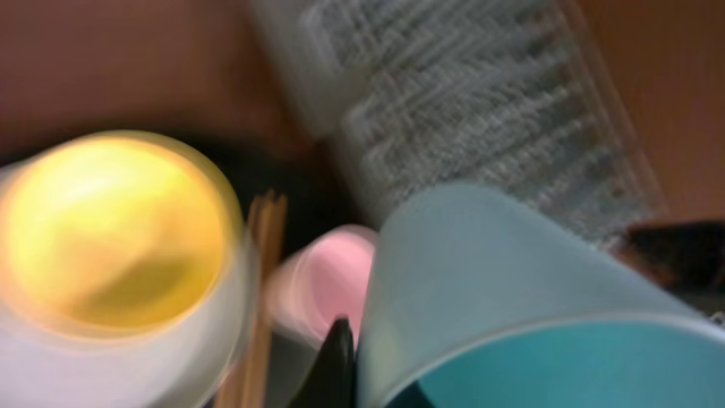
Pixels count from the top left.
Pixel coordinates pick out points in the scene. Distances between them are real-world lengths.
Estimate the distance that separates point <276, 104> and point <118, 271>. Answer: 20.2 cm
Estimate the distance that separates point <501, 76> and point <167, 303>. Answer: 52.9 cm
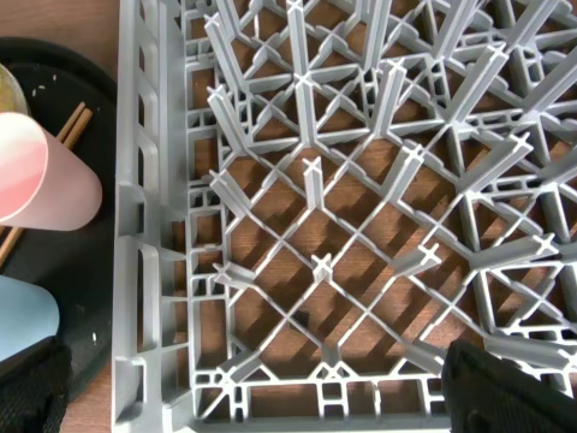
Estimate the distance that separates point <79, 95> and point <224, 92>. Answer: 19.4 cm
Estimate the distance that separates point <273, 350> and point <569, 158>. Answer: 22.6 cm
